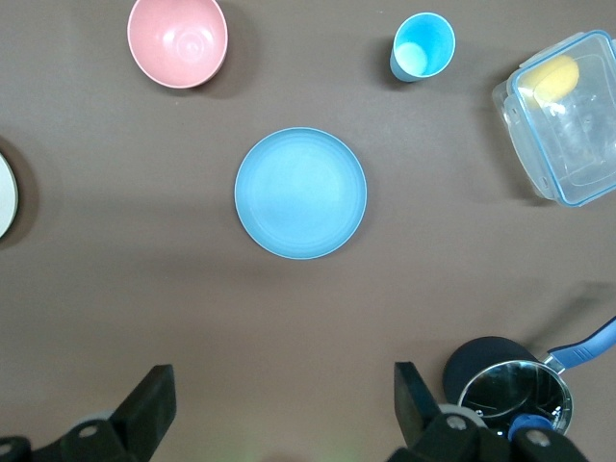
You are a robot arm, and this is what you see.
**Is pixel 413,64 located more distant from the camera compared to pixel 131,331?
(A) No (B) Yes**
(A)

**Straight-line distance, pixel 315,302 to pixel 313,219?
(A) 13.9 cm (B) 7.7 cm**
(A)

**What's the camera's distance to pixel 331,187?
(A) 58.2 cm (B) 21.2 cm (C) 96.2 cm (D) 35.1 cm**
(A)

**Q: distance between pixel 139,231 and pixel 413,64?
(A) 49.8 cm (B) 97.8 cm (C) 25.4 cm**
(A)

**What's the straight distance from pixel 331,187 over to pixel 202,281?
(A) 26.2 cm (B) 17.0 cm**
(A)

